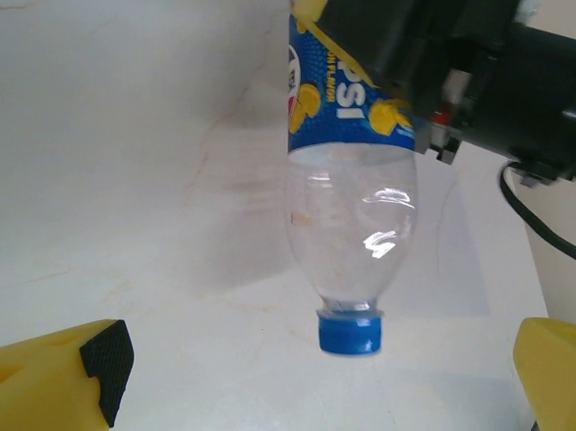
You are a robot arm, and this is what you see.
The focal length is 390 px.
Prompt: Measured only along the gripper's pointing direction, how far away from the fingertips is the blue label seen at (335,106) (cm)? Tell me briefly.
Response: The approach-axis offset between the TCP and the blue label seen at (335,106) is 10.6 centimetres.

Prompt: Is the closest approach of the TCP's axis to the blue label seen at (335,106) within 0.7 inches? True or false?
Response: false

